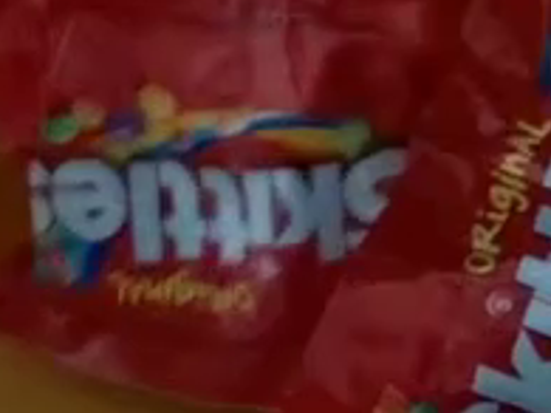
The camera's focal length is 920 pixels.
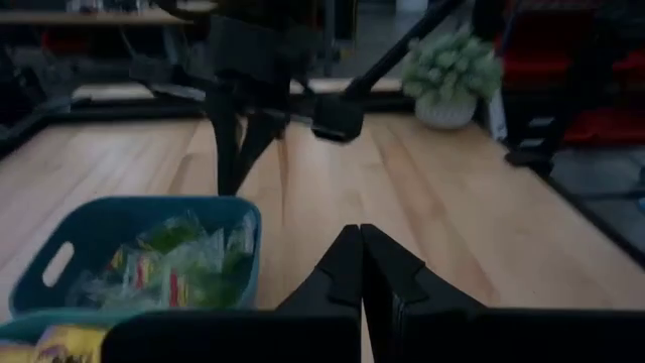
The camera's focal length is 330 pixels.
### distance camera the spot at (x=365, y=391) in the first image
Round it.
Around 0.11 m.

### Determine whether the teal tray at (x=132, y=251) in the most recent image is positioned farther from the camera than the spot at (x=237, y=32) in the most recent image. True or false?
True.

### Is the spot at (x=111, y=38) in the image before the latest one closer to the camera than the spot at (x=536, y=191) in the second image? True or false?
True.

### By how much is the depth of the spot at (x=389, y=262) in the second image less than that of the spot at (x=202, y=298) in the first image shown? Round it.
0.05 m.

